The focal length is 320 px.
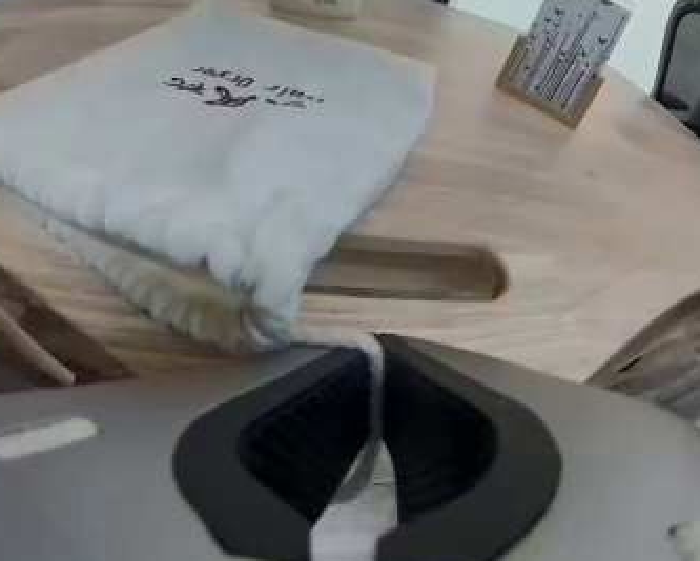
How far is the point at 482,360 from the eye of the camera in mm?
96

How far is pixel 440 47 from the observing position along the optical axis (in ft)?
1.05

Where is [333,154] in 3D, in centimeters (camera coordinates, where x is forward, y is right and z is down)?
(15.1, -0.9, -6.3)

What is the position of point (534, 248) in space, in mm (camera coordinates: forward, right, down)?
(164, 104, -13)

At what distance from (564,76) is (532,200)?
0.613 ft

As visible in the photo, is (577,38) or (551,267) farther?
(577,38)

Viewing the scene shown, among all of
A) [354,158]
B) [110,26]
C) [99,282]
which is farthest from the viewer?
[110,26]

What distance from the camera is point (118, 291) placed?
128 millimetres

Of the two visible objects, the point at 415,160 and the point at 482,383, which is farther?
the point at 415,160

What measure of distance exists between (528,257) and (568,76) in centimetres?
23.8

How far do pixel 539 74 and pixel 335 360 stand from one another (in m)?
0.34

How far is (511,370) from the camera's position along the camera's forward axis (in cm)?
8.8

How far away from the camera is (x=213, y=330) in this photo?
0.13 metres

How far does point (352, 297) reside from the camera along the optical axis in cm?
13.6

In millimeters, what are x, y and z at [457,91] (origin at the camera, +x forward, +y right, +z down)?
(253, 103, -176)

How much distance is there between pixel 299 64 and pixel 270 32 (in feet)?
0.23

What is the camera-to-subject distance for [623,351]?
143mm

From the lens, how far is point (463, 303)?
0.465ft

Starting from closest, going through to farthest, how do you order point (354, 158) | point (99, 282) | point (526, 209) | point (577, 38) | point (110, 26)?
point (99, 282), point (354, 158), point (526, 209), point (577, 38), point (110, 26)

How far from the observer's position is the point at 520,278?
0.15 m

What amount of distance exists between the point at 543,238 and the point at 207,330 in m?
0.18

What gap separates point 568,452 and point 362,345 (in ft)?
0.22

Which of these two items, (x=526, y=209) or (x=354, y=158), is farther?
(x=526, y=209)
